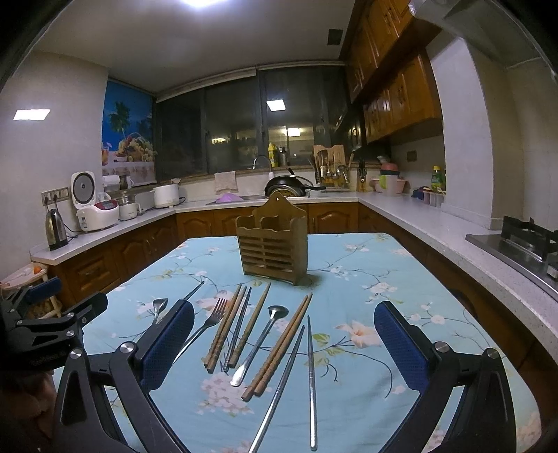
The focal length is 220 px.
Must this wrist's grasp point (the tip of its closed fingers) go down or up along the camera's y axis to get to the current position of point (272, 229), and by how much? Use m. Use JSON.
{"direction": "up", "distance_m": 0.058}

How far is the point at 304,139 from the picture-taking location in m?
1.986

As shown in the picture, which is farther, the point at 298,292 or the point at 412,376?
the point at 298,292

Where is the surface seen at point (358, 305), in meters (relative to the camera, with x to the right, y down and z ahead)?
(0.130, 0.115, 0.348)

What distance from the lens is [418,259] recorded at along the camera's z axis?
1.958 ft

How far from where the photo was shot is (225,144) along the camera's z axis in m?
2.089

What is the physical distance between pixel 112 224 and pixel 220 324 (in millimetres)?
1336

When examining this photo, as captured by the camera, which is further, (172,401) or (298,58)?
(298,58)

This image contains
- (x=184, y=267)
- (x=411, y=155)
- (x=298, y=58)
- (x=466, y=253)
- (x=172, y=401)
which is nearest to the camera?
(x=172, y=401)

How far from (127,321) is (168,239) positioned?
134.5cm

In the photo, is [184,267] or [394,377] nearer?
[394,377]

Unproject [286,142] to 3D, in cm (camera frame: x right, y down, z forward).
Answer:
(2.7, -97.5, 201.3)

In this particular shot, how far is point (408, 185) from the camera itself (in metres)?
1.594

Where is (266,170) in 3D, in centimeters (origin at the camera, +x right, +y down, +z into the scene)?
(-16.2, -63.9, 191.9)

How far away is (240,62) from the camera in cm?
165.2

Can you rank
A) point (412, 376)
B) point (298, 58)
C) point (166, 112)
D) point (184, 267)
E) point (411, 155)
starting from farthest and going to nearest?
1. point (166, 112)
2. point (298, 58)
3. point (411, 155)
4. point (184, 267)
5. point (412, 376)

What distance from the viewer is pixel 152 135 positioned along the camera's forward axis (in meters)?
2.037

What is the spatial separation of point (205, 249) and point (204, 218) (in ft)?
3.135

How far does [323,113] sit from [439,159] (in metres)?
1.271

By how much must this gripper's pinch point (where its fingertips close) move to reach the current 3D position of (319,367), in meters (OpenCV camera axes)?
(0.042, 0.122, 0.099)

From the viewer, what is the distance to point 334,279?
447 mm

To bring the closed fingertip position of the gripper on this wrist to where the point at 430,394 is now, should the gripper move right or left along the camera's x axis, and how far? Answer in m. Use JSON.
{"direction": "right", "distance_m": 0.044}

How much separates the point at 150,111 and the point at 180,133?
562 mm

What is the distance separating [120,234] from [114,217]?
256 millimetres

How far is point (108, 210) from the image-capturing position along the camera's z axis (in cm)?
104.0

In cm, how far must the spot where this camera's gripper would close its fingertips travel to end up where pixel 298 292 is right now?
29.1

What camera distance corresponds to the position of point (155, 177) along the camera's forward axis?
2.174 m
